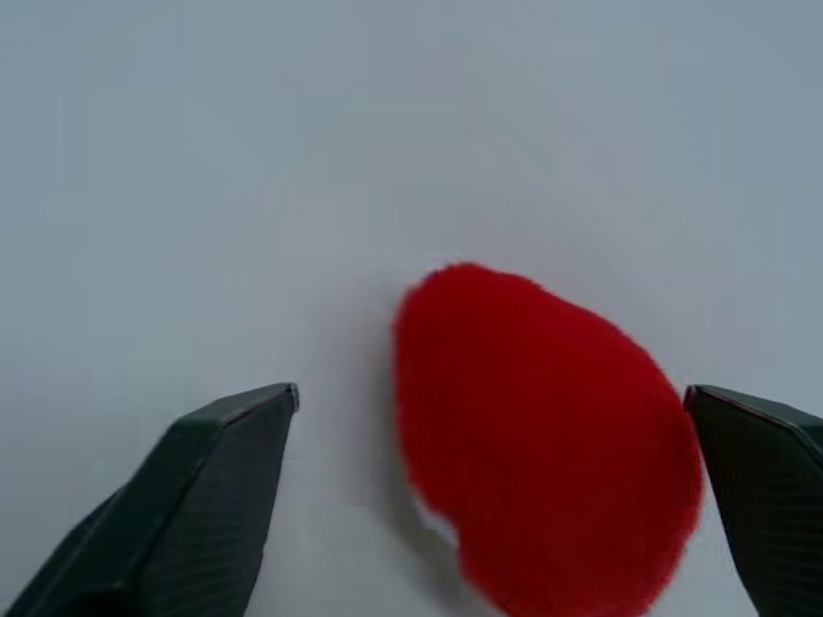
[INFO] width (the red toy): 5 cm
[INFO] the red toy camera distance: 9 cm
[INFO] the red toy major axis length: 8 cm
